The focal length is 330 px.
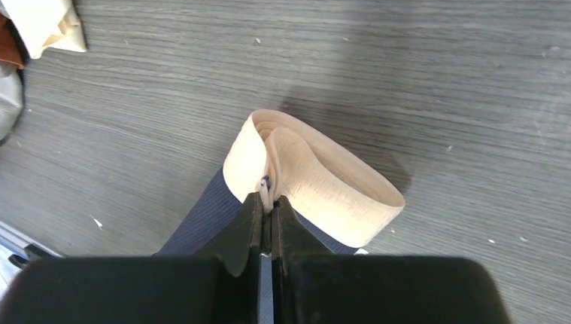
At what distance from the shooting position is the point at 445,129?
0.466ft

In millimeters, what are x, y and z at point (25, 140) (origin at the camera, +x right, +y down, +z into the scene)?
(-271, -22, 325)

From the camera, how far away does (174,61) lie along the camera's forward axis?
191 millimetres

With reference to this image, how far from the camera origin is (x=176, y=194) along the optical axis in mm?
249

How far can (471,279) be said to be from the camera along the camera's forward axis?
0.111ft

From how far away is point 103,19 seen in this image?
200 millimetres

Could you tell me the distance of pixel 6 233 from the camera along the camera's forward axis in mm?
501

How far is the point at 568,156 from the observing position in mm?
127

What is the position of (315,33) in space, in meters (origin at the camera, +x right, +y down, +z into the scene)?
(0.014, -0.058, 0.148)

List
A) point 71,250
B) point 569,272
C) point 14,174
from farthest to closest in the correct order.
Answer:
point 71,250, point 14,174, point 569,272

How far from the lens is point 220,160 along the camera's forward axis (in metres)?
0.211

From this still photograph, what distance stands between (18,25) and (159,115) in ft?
0.329

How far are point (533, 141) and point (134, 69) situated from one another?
21.8cm

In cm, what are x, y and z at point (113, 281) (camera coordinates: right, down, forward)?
(-1.7, 1.2, 3.2)

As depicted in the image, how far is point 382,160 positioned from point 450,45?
0.058 m

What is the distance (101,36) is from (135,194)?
0.131 metres

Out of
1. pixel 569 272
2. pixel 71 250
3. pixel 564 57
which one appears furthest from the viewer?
pixel 71 250

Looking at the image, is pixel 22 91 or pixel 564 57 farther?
pixel 22 91

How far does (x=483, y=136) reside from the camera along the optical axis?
137mm

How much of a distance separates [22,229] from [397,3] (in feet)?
1.858

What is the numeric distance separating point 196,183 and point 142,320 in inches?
8.21

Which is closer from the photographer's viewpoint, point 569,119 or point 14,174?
point 569,119
